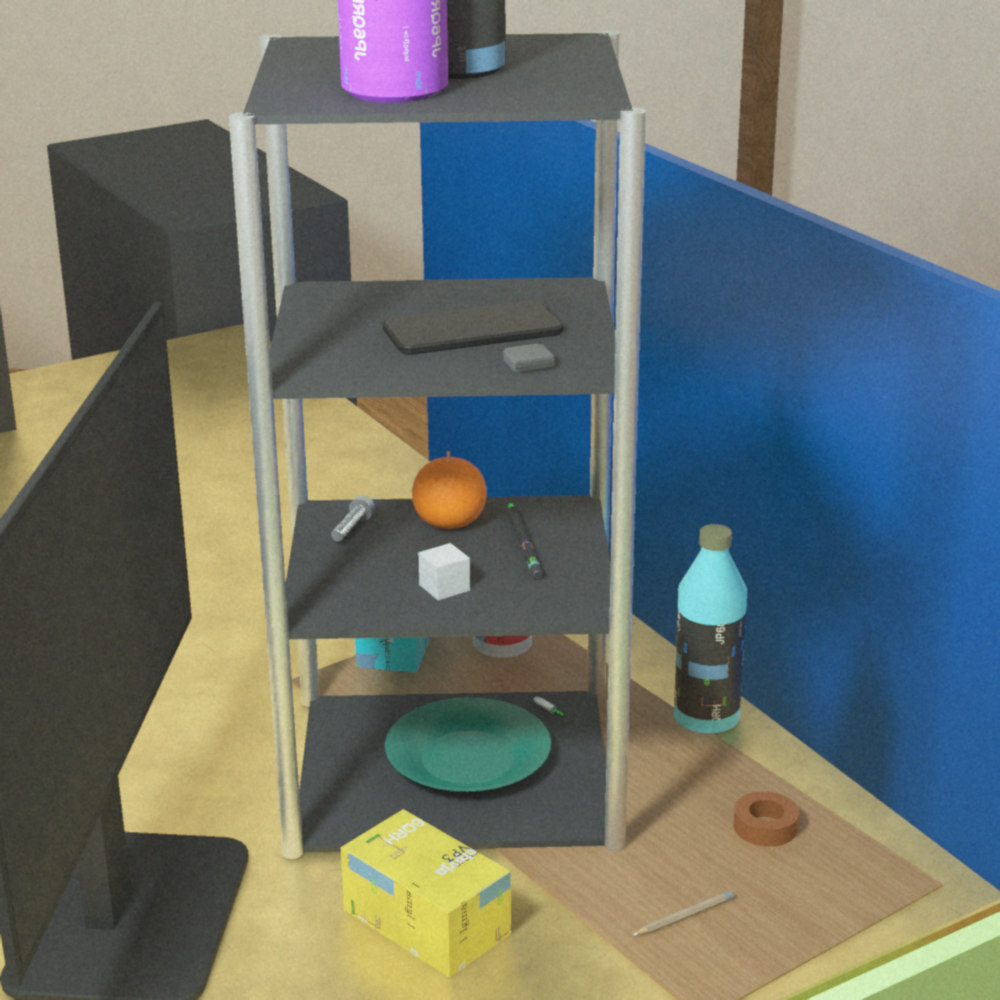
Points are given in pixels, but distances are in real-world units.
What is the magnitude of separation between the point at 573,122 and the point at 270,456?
3.772 feet

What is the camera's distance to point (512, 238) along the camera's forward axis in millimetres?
2762

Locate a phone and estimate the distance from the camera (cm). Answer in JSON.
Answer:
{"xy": [471, 327], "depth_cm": 161.6}

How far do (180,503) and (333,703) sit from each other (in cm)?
29.9

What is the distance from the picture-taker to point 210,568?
2202mm

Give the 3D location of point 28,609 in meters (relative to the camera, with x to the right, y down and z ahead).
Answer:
(-0.330, 0.077, 1.337)

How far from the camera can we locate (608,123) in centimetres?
167.2

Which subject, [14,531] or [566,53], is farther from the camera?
[566,53]

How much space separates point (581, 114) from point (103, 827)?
69.4 centimetres

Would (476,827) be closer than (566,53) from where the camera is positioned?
No

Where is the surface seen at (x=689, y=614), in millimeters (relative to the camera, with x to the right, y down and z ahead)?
(182, 110, 1839)

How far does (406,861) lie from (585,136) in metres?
1.23

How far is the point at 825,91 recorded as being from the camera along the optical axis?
13.455 feet

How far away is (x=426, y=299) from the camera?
5.573ft

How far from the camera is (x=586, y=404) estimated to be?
2694mm

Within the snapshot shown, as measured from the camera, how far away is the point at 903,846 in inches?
68.01

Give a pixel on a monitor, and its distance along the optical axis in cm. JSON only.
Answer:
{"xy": [91, 704], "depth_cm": 149.4}

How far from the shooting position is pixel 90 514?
1474 millimetres

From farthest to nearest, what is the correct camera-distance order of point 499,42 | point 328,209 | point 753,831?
point 328,209
point 753,831
point 499,42
